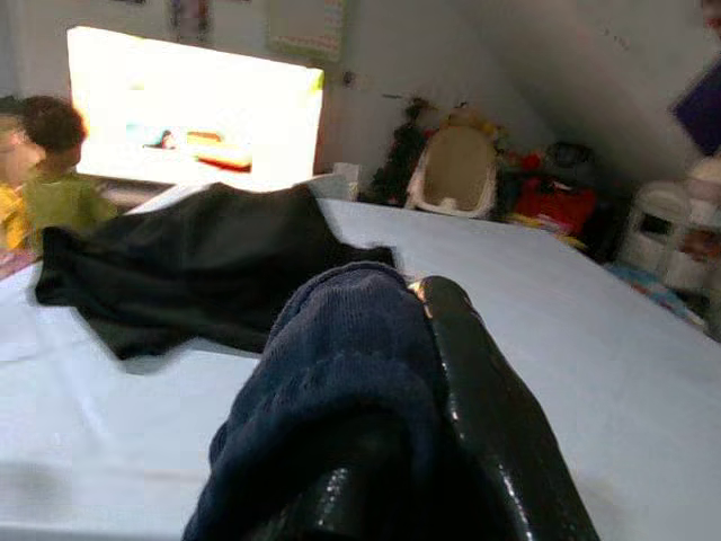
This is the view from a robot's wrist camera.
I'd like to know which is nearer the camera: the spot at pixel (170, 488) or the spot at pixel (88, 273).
spot at pixel (170, 488)
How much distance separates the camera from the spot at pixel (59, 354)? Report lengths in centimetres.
31.0
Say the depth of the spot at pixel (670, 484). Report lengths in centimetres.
29.7
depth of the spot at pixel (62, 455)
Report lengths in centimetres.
23.6
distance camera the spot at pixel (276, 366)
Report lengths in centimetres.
6.7
